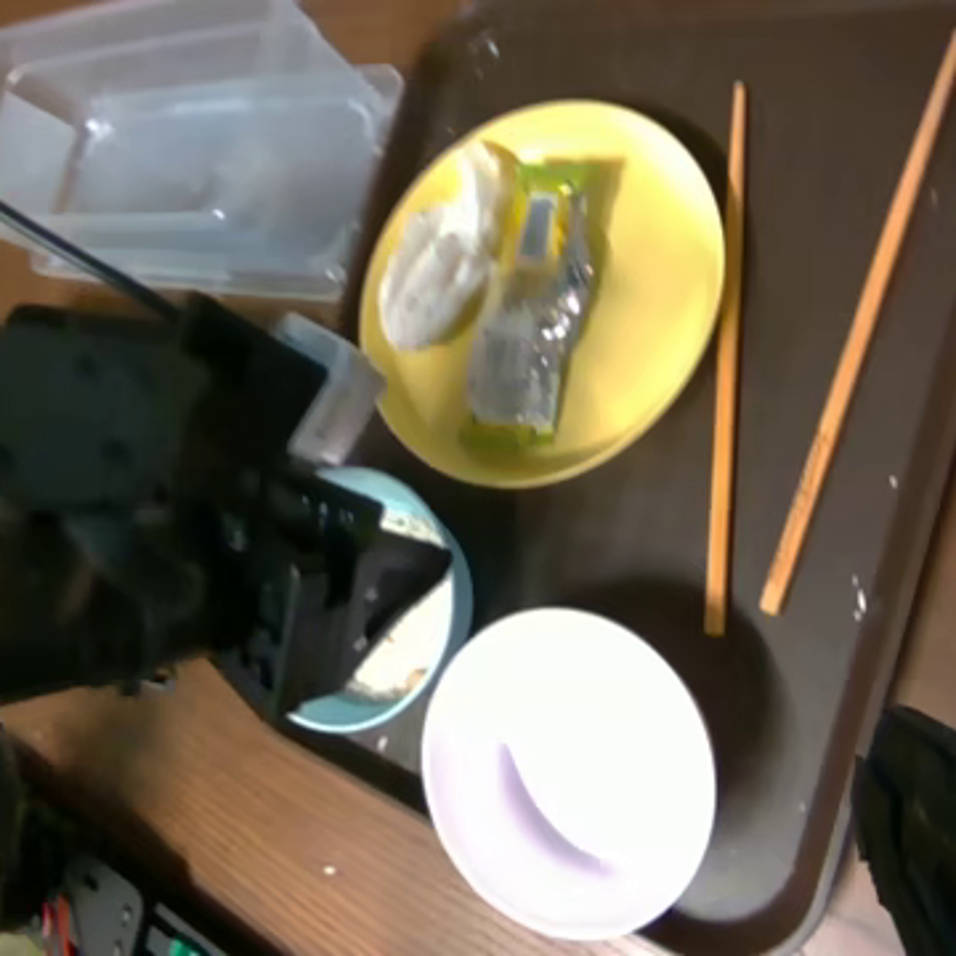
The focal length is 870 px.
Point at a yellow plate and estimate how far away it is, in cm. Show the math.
Location: (662, 266)
Endpoints: (398, 438), (687, 148)
Apparent size = √((687 - 398)² + (438 - 148)²) = 409 px
Physical size ≈ 18.6 cm
Depth = focal length × physical size / apparent size = 870 × 18.6 / 409 = 39.6 cm
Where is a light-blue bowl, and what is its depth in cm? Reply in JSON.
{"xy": [367, 713], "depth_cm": 40.5}
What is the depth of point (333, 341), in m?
0.278
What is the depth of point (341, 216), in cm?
48.4
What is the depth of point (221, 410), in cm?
28.1
